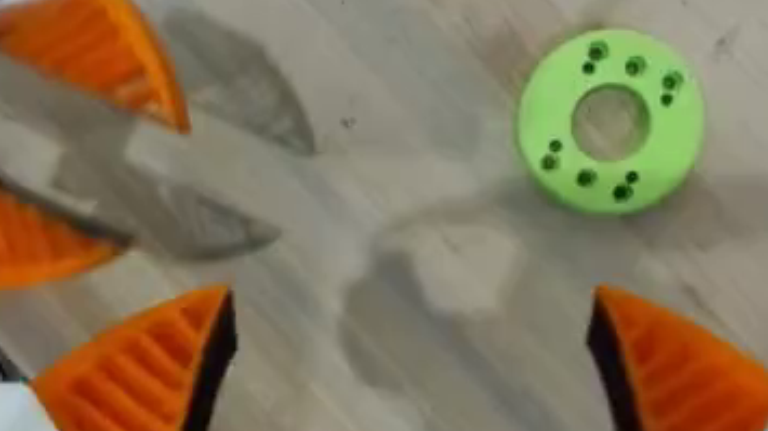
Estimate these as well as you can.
Question: What would you say the width of the lime-green disc is? Roughly is fine.
Answer: 3 inches

